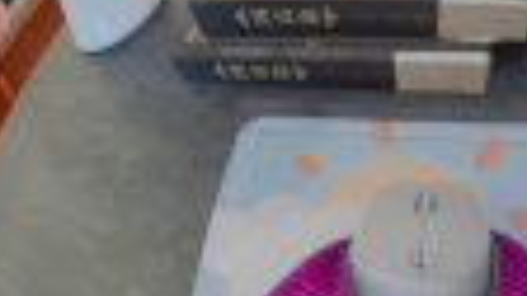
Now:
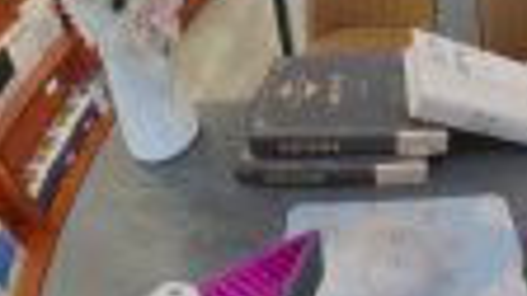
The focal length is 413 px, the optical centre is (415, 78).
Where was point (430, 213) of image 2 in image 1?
[489, 152]
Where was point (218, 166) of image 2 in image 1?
[165, 53]
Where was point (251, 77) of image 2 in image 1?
out of view
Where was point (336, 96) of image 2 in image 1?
out of view
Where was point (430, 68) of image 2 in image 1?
out of view
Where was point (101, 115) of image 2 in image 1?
hidden
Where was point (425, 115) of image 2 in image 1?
out of view
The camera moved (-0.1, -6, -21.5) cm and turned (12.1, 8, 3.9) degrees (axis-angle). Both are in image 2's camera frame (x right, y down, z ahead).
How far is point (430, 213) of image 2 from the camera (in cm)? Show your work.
Match in image 1: (489, 152)
Lens distortion: too large to triangulate
Depth by eye ≈ 45.1 cm
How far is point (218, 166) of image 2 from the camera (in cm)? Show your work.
Match in image 1: (165, 53)
Lens distortion: too large to triangulate
Depth by eye ≈ 49.9 cm
